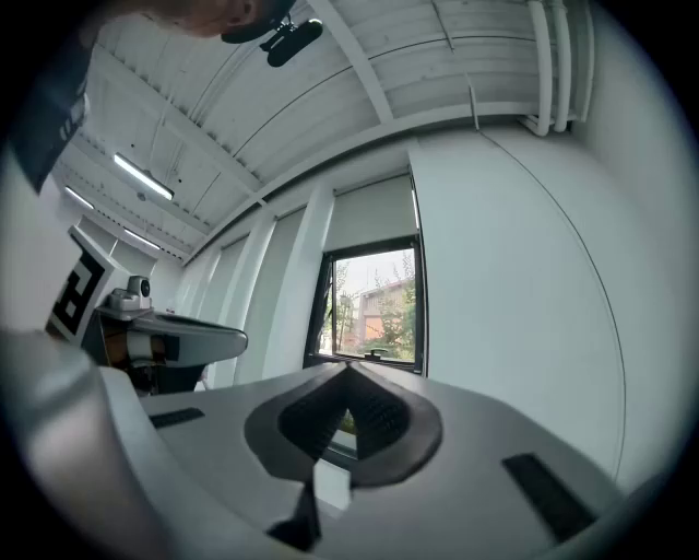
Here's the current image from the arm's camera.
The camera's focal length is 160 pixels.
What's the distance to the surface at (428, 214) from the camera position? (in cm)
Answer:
Looks like 73.6cm.
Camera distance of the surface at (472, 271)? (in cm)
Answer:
That's 54.9cm.
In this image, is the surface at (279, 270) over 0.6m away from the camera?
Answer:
yes
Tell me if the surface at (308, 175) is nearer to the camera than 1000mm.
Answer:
no
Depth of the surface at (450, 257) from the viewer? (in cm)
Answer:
Depth: 61.0cm.
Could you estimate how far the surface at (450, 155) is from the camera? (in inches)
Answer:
It's 32.8in away.
